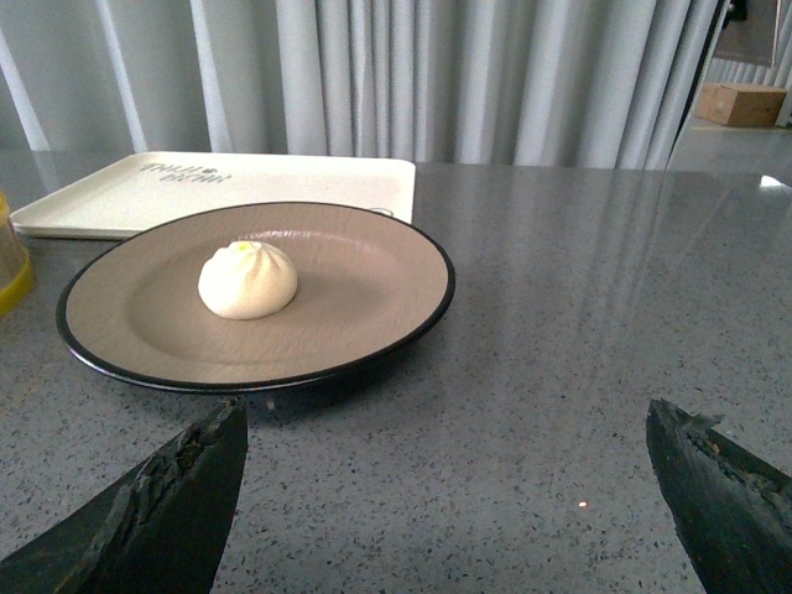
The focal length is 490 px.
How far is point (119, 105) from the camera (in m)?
0.73
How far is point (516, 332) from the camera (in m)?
0.34
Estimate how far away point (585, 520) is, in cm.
21.2
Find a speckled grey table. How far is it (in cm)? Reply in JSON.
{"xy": [582, 311], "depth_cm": 36.9}
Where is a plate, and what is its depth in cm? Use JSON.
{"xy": [360, 311], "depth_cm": 31.2}
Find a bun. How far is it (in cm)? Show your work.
Position in the image: (249, 280)
Edges: (198, 280), (297, 280)
Apparent size = 297 - 198 = 99 px
Physical size ≈ 6.0 cm
Distance = focal length · physical size / apparent size = 490 · 6.0 / 99 = 29.7 cm
